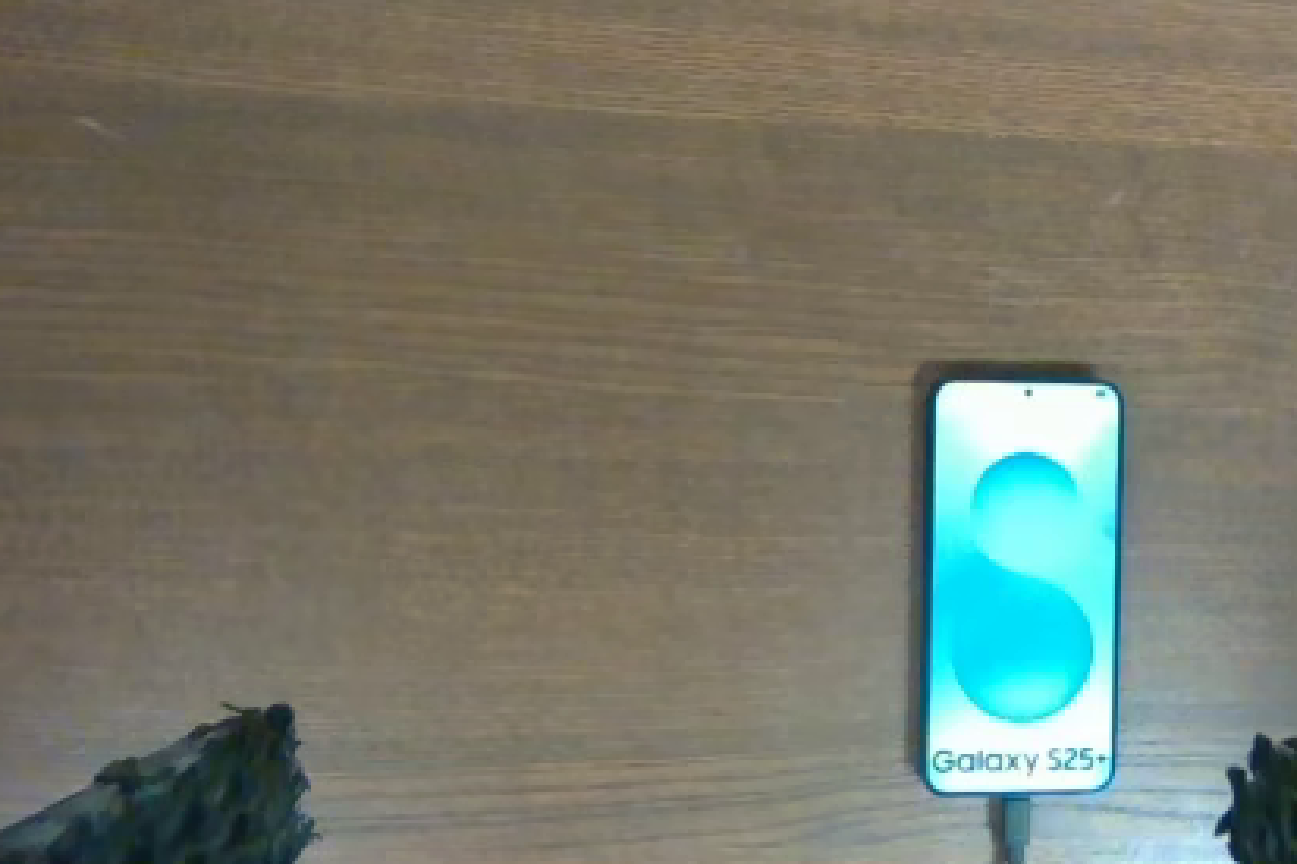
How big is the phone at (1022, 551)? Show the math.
Actual size ≈ 15.9 cm
Edge pixels: (1019, 794), (1025, 379)
Apparent size = √((1025 − 1019)² + (794 − 379)²) = 415 px
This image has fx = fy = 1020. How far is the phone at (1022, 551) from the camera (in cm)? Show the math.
Depth = focal length × actual size ÷ apparent size = 1020 × 15.9 ÷ 415 = 39.1 cm
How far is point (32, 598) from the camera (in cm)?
35.8
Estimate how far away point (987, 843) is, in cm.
39.7
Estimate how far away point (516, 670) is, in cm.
37.7
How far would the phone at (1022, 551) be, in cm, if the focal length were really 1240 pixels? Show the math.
Depth = focal length × actual size ÷ apparent size = 1240 × 15.9 ÷ 415 = 47.5 cm
